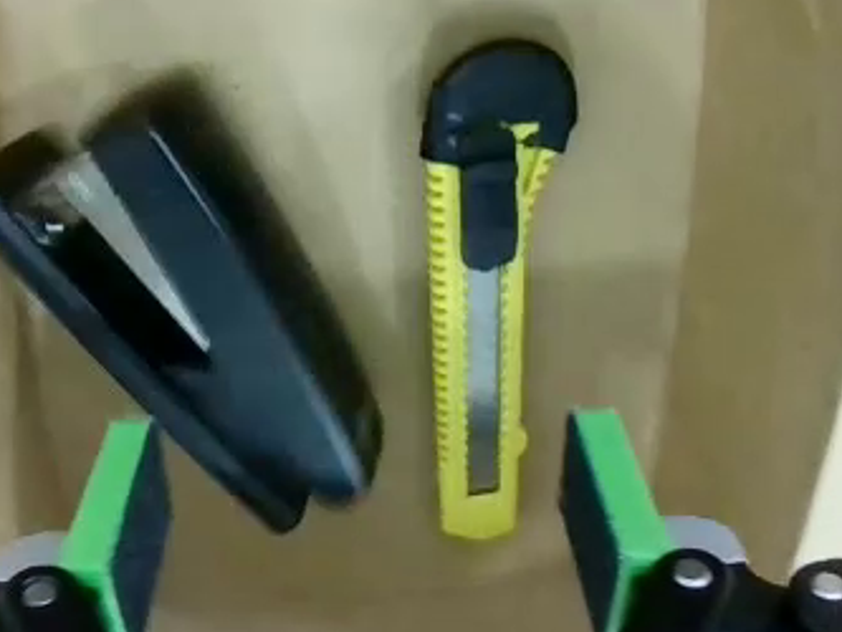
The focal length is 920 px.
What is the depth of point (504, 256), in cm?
22.0
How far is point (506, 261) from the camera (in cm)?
22.1
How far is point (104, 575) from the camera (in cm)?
10.3
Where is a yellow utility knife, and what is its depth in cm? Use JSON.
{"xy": [499, 115], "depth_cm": 20.9}
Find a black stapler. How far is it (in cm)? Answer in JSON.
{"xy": [145, 236], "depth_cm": 19.6}
